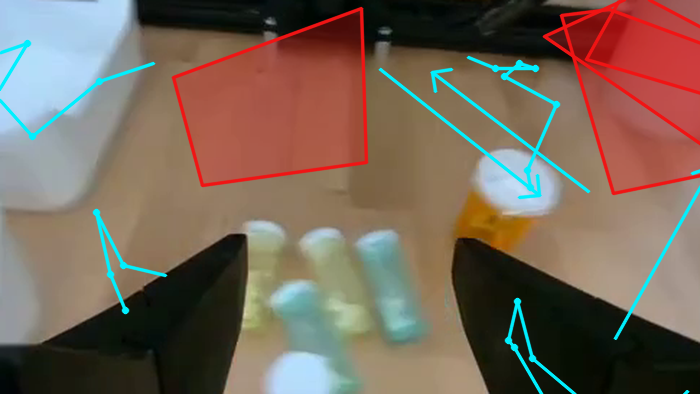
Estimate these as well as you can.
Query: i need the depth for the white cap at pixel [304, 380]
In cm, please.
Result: approximately 19.4 centimetres
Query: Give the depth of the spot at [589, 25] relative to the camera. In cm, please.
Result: approximately 49.3 centimetres
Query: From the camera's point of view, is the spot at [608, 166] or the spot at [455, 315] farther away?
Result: the spot at [608, 166]
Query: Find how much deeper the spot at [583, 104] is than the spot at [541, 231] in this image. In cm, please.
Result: approximately 10.2 centimetres
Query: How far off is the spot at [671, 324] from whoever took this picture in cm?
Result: approximately 30.4 centimetres
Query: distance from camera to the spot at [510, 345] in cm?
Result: approximately 8.4 centimetres
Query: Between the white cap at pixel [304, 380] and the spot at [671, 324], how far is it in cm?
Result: approximately 24.1 centimetres
